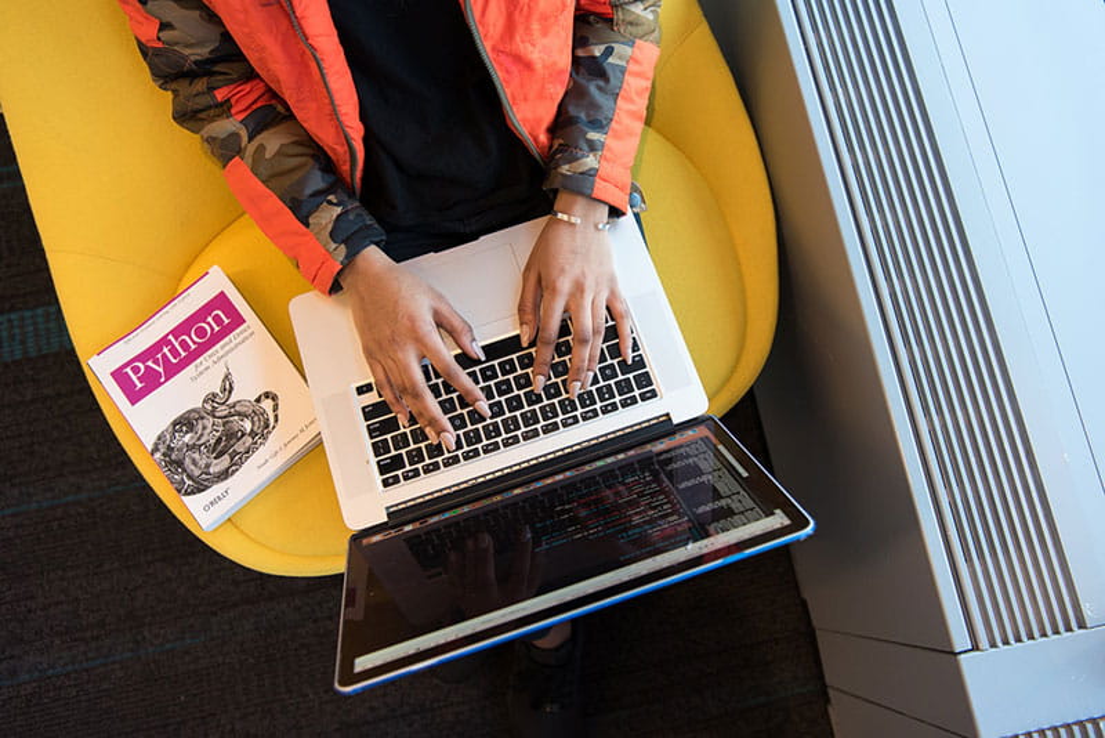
Would a ruler show the silver laptop seen at (526, 471) as wider than 0.5 m? (Y/N) -> N
What's the overall length of the laptop hinge seen at (524, 470)? Round it. -> about 0.27 m
i need the depth for the laptop hinge seen at (524, 470)
Round it. -> about 0.73 m
How long does the laptop keyboard seen at (504, 407) measure from end to end? Round it. -> about 0.26 m
